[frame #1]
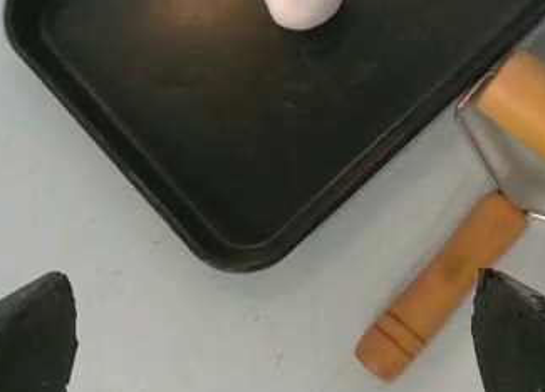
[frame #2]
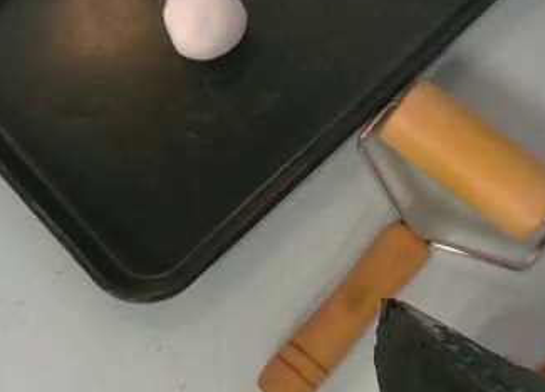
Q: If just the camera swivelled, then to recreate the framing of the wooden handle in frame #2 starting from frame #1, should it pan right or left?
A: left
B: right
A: B
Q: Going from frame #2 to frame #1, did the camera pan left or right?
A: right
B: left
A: B
